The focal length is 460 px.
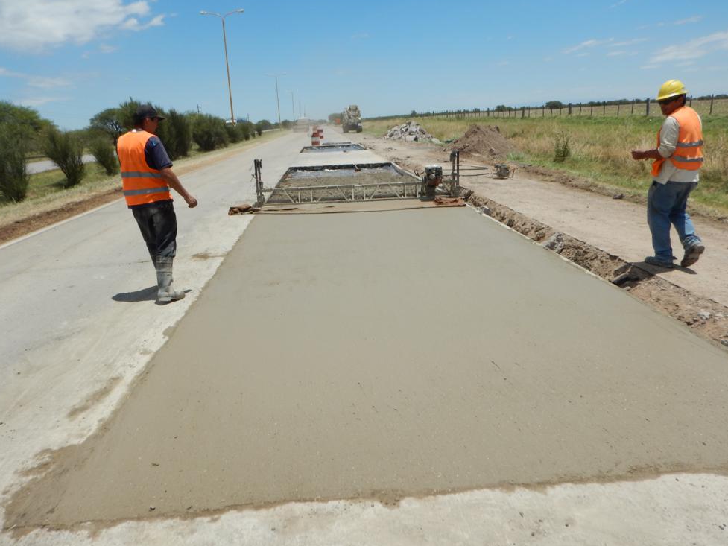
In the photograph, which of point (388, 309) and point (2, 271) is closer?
point (388, 309)

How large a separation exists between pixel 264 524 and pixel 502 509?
107 cm

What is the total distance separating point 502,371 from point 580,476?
38.5 inches

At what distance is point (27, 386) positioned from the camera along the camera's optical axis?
10.6 feet

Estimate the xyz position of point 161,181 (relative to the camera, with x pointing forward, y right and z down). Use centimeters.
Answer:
(451, -201, -91)

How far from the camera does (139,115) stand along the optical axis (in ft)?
14.3

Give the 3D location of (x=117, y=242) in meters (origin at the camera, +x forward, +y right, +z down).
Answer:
(7.44, -4.03, -0.50)

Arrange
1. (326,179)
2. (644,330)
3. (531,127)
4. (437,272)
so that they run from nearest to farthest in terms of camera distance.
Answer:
(644,330) → (437,272) → (326,179) → (531,127)

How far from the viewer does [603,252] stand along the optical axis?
5597mm

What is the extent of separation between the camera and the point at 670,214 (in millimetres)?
4957

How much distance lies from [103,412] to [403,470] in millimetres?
1943

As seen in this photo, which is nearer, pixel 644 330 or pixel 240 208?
pixel 644 330

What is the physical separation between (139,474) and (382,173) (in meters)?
12.4

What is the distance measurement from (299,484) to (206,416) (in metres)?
0.85

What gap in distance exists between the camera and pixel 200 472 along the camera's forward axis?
2343mm

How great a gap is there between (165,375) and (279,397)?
94 centimetres

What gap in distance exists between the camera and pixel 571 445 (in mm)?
2460

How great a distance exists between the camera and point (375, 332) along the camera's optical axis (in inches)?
149

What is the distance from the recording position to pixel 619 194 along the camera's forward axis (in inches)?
377

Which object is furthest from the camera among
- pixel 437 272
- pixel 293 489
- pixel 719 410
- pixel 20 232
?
pixel 20 232

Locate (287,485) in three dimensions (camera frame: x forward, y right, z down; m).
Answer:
(2.25, -0.38, 1.04)

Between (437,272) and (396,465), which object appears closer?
(396,465)

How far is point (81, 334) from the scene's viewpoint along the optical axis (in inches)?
160
